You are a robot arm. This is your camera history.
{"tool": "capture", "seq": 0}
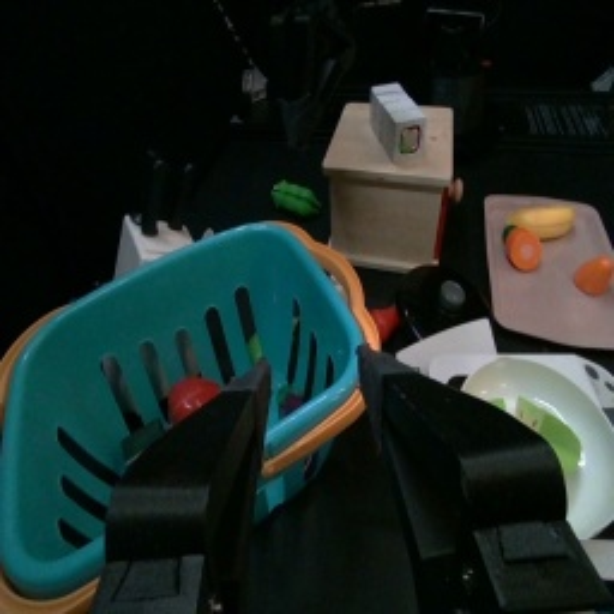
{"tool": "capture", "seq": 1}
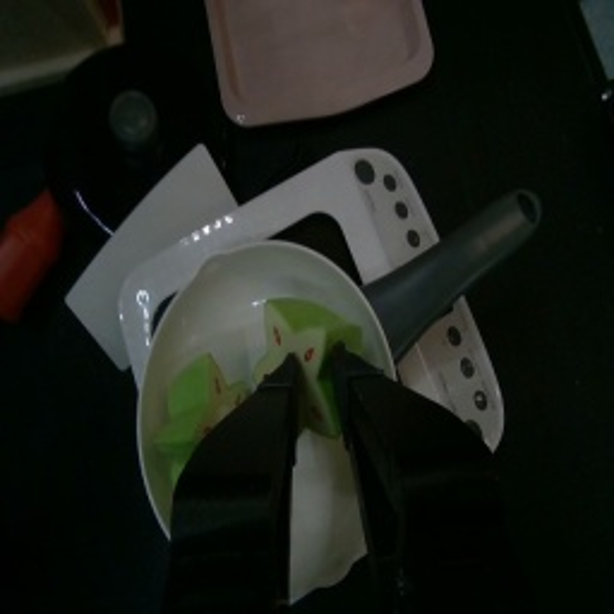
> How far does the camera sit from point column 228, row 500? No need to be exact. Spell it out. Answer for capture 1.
Three inches
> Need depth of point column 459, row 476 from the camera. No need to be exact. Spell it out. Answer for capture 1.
Three inches
